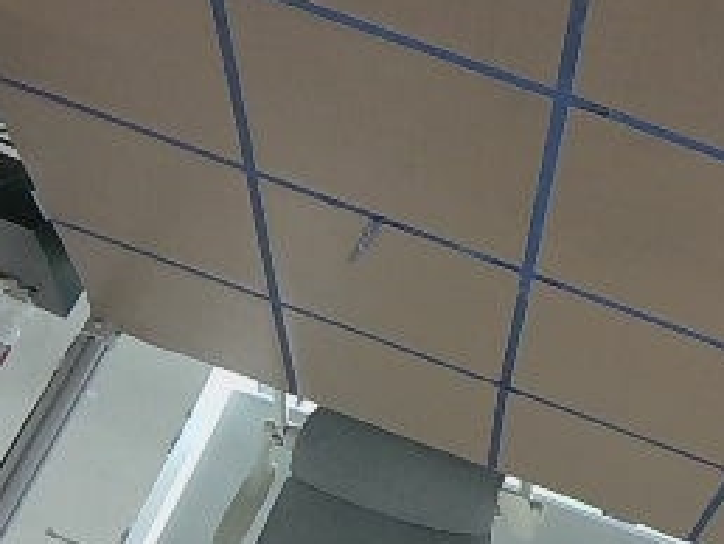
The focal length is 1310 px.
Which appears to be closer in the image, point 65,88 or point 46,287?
point 65,88

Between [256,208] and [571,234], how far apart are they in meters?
0.30

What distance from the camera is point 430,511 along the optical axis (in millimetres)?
2328

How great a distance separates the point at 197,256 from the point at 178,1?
393mm

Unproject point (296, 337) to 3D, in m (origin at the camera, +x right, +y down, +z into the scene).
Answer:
(-0.067, 0.069, 1.371)

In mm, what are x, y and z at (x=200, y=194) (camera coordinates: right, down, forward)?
(-136, -65, 1170)

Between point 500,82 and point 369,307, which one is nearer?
point 500,82

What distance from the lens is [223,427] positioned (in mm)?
2569

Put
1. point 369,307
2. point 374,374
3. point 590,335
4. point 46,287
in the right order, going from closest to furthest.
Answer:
point 590,335 < point 369,307 < point 374,374 < point 46,287

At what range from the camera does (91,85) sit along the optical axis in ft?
3.54

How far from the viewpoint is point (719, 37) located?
0.73m

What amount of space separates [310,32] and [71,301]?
2.516 ft

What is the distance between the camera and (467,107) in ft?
2.91

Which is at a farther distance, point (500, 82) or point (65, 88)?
point (65, 88)

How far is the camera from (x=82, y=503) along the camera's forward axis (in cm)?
256.2

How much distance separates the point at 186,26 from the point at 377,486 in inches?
60.03

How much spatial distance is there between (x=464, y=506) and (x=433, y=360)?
1.10 metres

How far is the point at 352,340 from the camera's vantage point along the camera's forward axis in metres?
1.31

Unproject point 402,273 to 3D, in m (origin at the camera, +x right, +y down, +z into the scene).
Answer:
(0.035, 0.001, 1.143)

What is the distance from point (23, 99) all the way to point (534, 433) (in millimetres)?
576

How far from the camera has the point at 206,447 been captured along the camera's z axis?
2.57 meters

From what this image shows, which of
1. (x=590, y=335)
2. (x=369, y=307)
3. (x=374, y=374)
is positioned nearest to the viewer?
(x=590, y=335)

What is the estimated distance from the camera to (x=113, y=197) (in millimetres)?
1247
